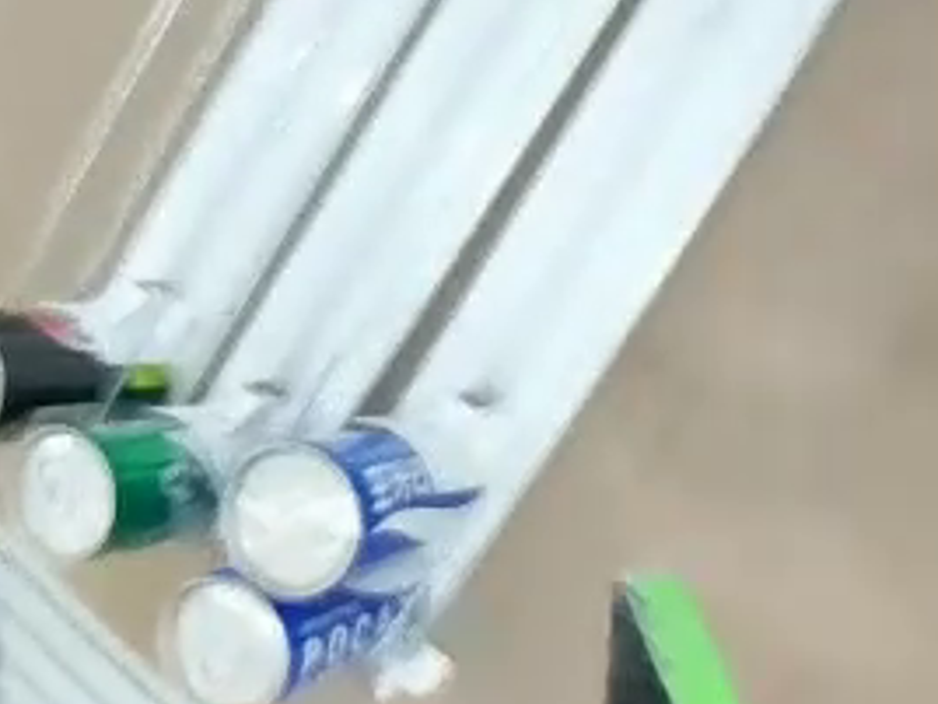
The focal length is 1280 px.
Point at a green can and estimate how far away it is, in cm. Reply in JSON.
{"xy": [124, 485], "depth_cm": 45.4}
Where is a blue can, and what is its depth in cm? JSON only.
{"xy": [320, 513], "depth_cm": 41.2}
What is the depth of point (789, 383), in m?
0.482
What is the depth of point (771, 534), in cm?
48.3
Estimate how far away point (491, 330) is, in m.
0.528
